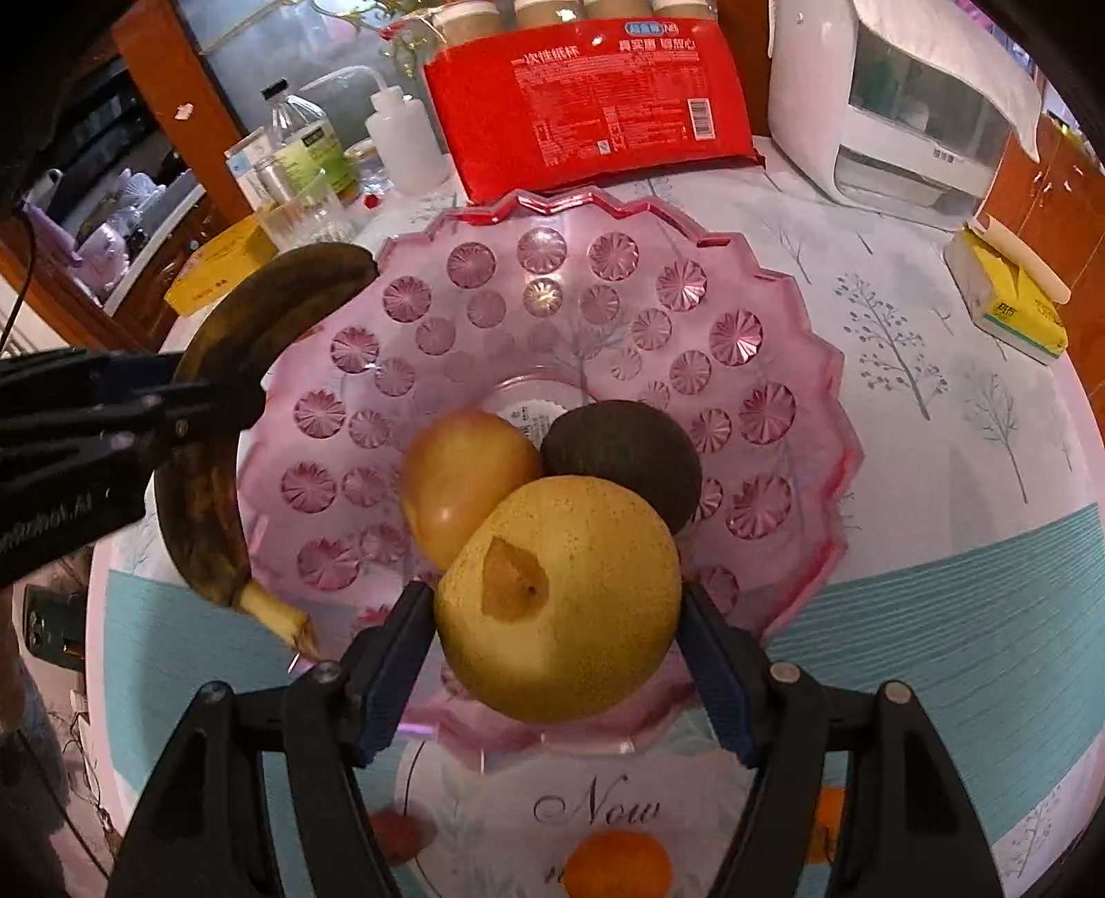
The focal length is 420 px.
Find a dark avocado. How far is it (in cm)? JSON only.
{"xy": [622, 456], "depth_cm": 14.6}
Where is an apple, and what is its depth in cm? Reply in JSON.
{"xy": [463, 470], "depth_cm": 14.1}
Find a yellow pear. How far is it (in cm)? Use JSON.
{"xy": [561, 602], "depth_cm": 9.2}
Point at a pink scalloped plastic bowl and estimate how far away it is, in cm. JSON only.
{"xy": [552, 291], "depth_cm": 23.1}
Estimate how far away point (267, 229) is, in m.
0.28
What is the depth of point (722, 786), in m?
0.14
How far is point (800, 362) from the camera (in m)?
0.15
